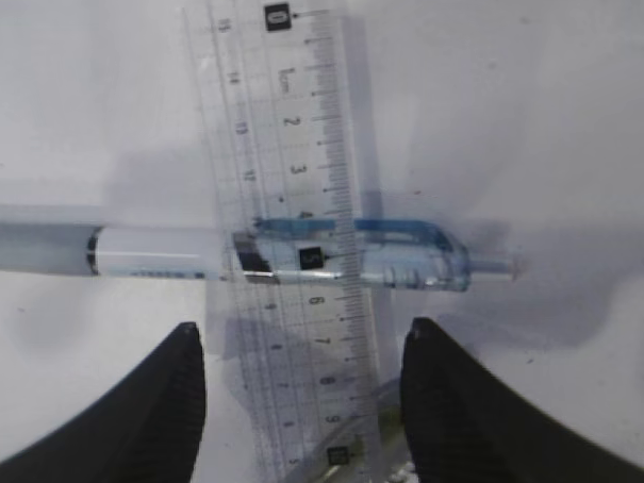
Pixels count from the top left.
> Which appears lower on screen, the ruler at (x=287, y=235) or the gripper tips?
the gripper tips
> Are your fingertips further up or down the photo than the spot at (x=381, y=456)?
up
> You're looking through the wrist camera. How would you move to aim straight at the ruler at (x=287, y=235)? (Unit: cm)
left by 0.3, up by 2.2
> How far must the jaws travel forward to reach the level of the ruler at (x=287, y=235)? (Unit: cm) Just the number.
0.7
